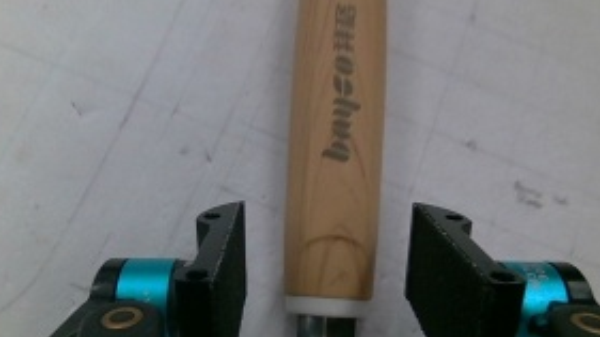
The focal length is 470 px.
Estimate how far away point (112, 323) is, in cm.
6.5
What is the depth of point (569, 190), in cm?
13.1
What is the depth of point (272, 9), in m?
0.137
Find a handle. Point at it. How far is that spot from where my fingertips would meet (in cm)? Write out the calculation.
Where the fingertips would meet: pixel (323, 248), depth ~ 11.4 cm
Handle: pixel (336, 165), depth ~ 10.6 cm
Ahead = object depth - fingertip depth = 10.6 - 11.4 = -0.8 cm
Right of the fingertips ~ 0.2 cm
Down from the fingertips ~ -1.9 cm
Straight-line distance = sqrt(ahead**2 + right**2 + down**2) = sqrt((-0.8)**2 + 0.2**2 + (-1.9)**2) = 2.1 cm
